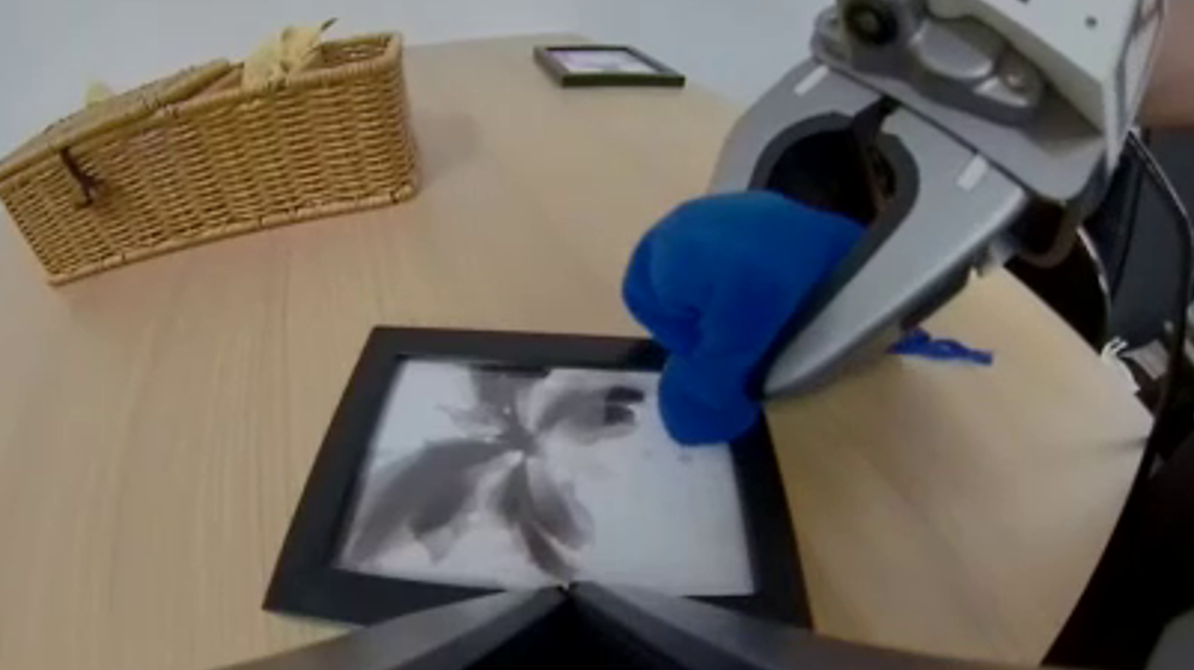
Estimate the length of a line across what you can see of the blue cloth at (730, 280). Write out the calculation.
Physical size ≈ 7.6 cm
Endpoints: (658, 403), (780, 195)
Size in the image = √((780 - 658)² + (403 - 195)²) = 241 px
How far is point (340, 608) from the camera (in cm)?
11.4
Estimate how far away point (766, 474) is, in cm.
14.4
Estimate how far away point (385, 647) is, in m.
0.070
